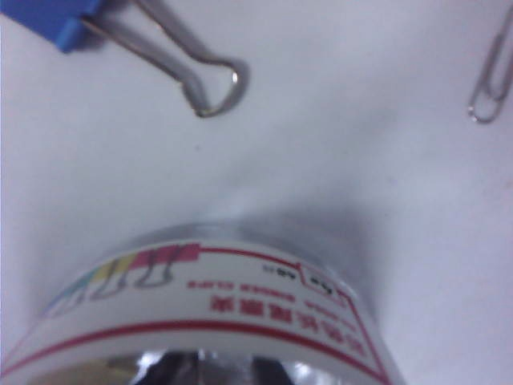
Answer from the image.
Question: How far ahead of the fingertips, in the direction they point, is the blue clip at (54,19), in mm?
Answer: Approximately 17 mm.

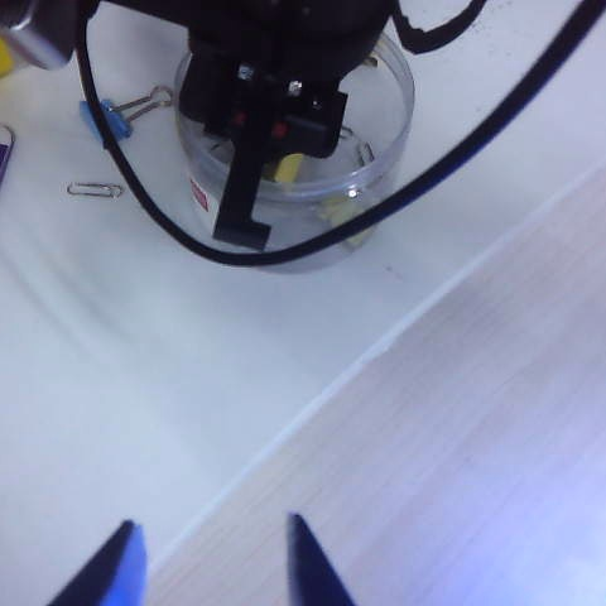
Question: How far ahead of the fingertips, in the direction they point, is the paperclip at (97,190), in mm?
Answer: Approximately 217 mm.

